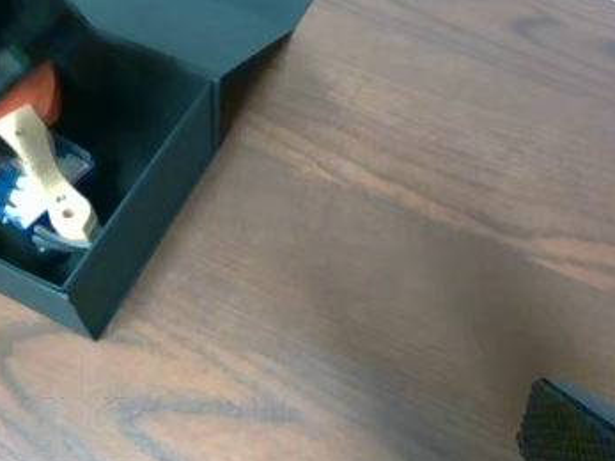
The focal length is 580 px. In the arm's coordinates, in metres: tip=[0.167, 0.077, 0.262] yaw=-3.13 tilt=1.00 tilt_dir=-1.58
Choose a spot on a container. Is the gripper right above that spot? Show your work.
Container: at (146, 208)
Going straight down, the gripper lands: below the image
Error right in the image ≈ -0.058 m
Error up in the image ≈ 0.186 m
Image right, in the arm's axes = (cos(yaw), sin(yaw)) = (cos(-3.13), sin(-3.13)) = (-1.000, -0.012)
Image up, in the arm's axes = (-sin(yaw), cos(yaw)) = (0.012, -1.000)
Move = error right × image right + error up × image up = -0.058 × (-1.000, -0.012) + 0.186 × (0.012, -1.000) = (0.060, -0.185) m
Target = tip + move = (0.167, 0.077) + (0.060, -0.185) = (0.227, -0.108) m
Distance to move = √(0.060² + (-0.185)²) = 0.194 m
Lined up (within 0.02 m)? 0.194 ≥ 0.02, so no
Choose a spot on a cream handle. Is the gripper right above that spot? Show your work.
Cream handle: at (45, 174)
Going straight down, the gripper lands: below the image
Error right in the image ≈ -0.131 m
Error up in the image ≈ 0.217 m
Image right, in the arm's axes = (cos(yaw), sin(yaw)) = (cos(-3.13), sin(-3.13)) = (-1.000, -0.012)
Image up, in the arm's axes = (-sin(yaw), cos(yaw)) = (0.012, -1.000)
Move = error right × image right + error up × image up = -0.131 × (-1.000, -0.012) + 0.217 × (0.012, -1.000) = (0.134, -0.215) m
Target = tip + move = (0.167, 0.077) + (0.134, -0.215) = (0.301, -0.138) m
Distance to move = √(0.134² + (-0.215)²) = 0.253 m
Lined up (within 0.02 m)? 0.253 ≥ 0.02, so no
